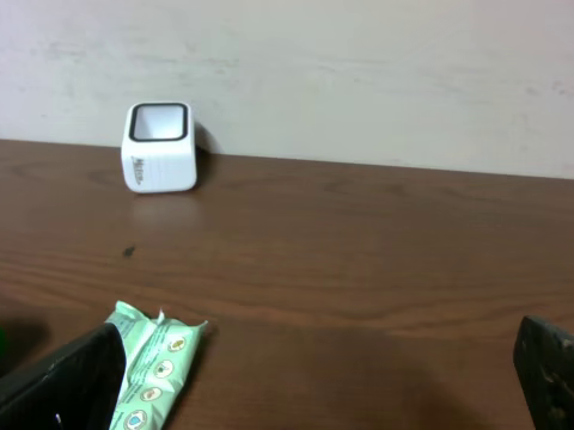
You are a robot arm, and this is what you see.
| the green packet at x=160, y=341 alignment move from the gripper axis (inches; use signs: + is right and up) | [-4.2, -4.7] |
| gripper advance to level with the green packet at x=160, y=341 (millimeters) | 134 |
